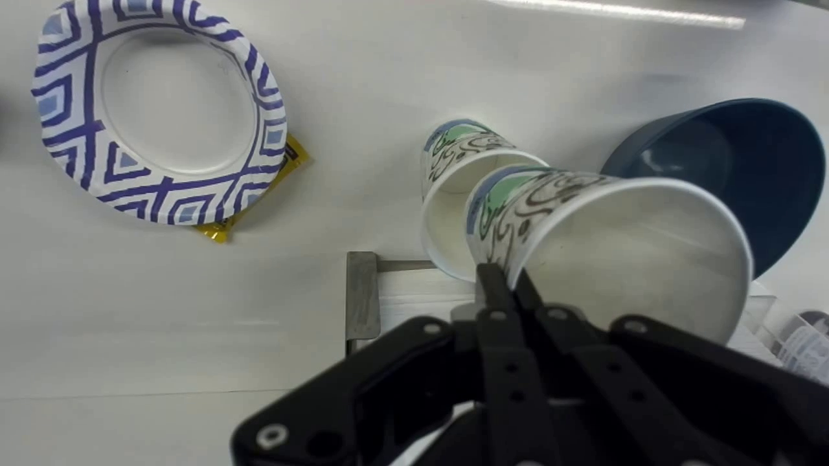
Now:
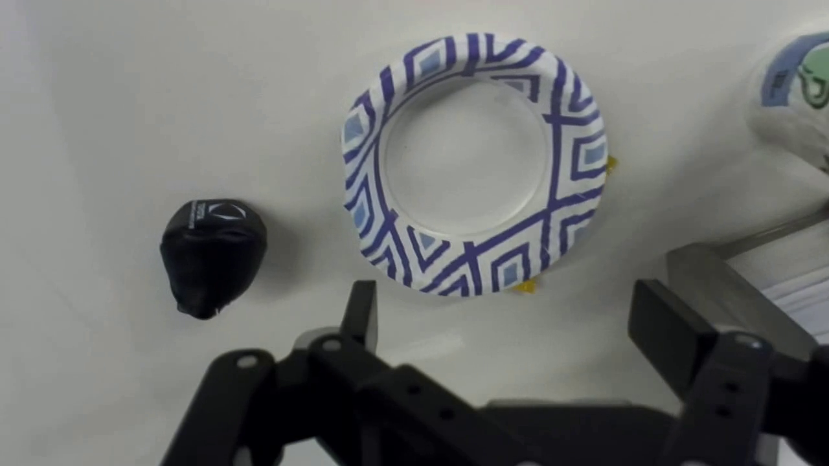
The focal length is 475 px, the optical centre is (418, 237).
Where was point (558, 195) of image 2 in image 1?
[249, 164]
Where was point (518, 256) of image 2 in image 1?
[201, 202]
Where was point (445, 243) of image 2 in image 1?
[146, 170]
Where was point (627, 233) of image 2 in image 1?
[315, 223]
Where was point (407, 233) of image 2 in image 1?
[107, 147]
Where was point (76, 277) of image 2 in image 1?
out of view
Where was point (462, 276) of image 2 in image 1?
[144, 200]
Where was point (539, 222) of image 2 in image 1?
[229, 181]
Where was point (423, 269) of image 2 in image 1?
[107, 181]
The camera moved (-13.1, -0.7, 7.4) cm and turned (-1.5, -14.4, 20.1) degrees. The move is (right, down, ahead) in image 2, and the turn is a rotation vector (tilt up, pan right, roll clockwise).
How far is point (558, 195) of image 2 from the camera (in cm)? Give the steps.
Match in image 1: (249, 164)
Lens distortion: small
Corrected for the turn = (249, 164) rotated by (1.5, 14.4, -20.1) degrees = (357, 195)
Disparity in x = 357 − 558 = -201 px
Pixels from centre = 357 − 418 = -61 px
Depth = (focal length × move right − pixels from centre × move ahead) / disparity = (475 × (-13.1) − (-61) × 7.4) / (-201) = (-6222.5 − (-451.4)) / (-201) = -5771.1 / (-201) = 28.7 cm
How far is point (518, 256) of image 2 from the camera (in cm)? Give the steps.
Match in image 1: (201, 202)
Lens distortion: small
Corrected for the turn = (201, 202) rotated by (1.5, 14.4, -20.1) degrees = (330, 244)
Disparity in x = 330 − 518 = -188 px
Pixels from centre = 330 − 418 = -88 px
Depth = (focal length × move right − pixels from centre × move ahead) / disparity = (475 × (-13.1) − (-88) × 7.4) / (-188) = (-6222.5 − (-651.2)) / (-188) = -5571.3 / (-188) = 29.6 cm
